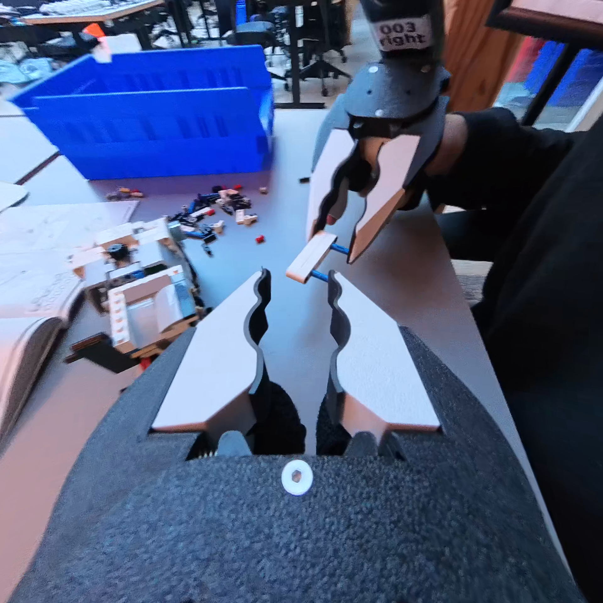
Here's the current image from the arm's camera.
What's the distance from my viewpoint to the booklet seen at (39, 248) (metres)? Approximately 0.29 m.
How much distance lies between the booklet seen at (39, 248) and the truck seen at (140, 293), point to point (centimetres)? Just about 23 cm.
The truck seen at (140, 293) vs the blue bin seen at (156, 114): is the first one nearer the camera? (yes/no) yes
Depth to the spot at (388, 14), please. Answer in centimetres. The depth is 16 cm.
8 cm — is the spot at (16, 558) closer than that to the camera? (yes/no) no
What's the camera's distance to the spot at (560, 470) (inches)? I'd say 6 in.
